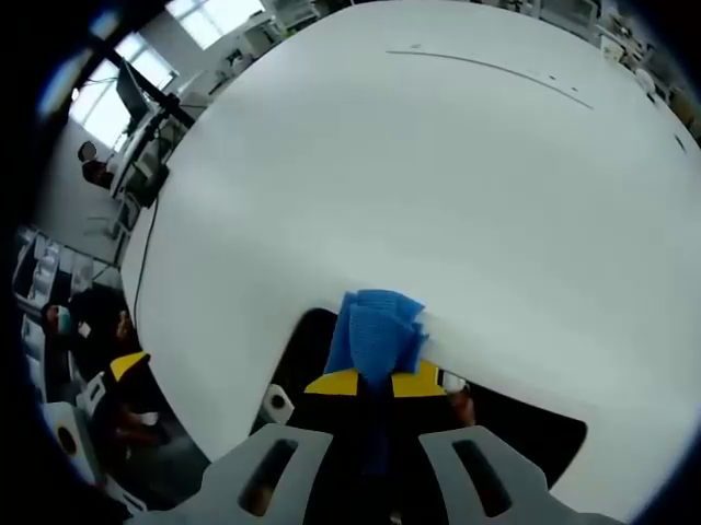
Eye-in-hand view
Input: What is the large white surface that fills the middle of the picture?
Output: a white tabletop
Input: Next, the distance between the blue cloth at (376, 331) and the table at (438, 175). I need it in metres.
Output: 0.123
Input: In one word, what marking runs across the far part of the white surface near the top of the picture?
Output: line
Input: From the camera's point of view, is the surface at (405, 206) or the surface at (300, 155) farther away?
Output: surface at (300, 155)
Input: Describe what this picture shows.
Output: A gripper with yellow-tipped jaws holds a bunched blue cloth at the edge of a large white table, with people, windows and equipment in the room around it.
Input: Between the blue cloth at (376, 331) and the table at (438, 175), how much farther out is the latter in metres?
Output: 0.053
